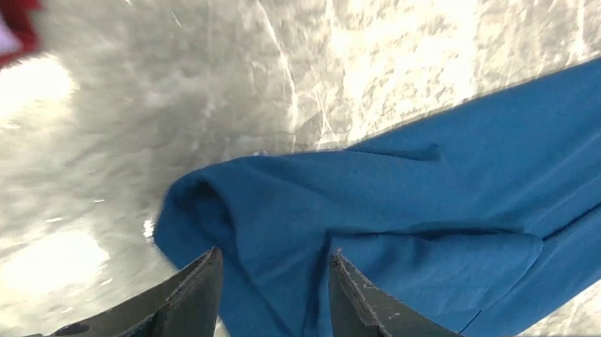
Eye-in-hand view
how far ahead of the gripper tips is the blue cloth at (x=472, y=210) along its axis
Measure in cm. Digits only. 9.9
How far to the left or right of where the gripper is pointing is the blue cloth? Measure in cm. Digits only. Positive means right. 13.4
